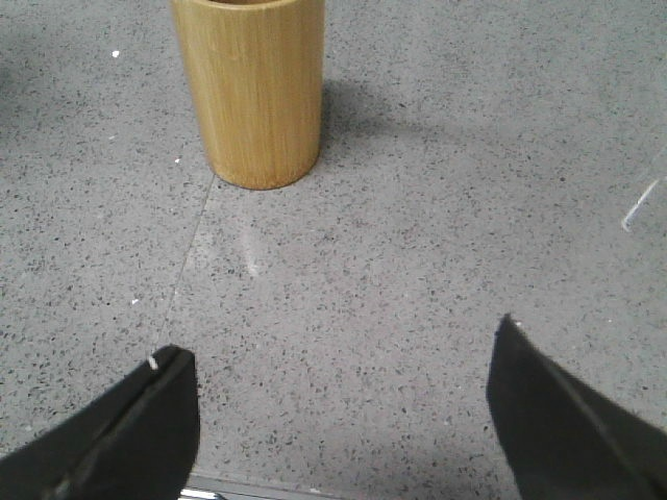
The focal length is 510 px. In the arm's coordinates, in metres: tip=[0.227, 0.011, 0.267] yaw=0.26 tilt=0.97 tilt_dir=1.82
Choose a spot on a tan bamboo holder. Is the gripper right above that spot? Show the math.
Tan bamboo holder: at (251, 52)
Going straight down, the gripper lands at: (339, 496)
Offset right in the image ≈ -0.041 m
Offset up in the image ≈ 0.182 m
Image right, in the arm's axes = (cos(yaw), sin(yaw)) = (cos(0.26), sin(0.26)) = (0.966, 0.257)
Image up, in the arm's axes = (-sin(yaw), cos(yaw)) = (-0.257, 0.966)
Move = offset right × image right + offset up × image up = -0.041 × (0.966, 0.257) + 0.182 × (-0.257, 0.966) = (-0.086, 0.165) m
New position = tip + move = (0.227, 0.011) + (-0.086, 0.165) = (0.141, 0.176) m
Distance to move = √((-0.086)² + 0.165²) = 0.186 m
Lined up (within 0.02 m)? 0.186 ≥ 0.02, so no
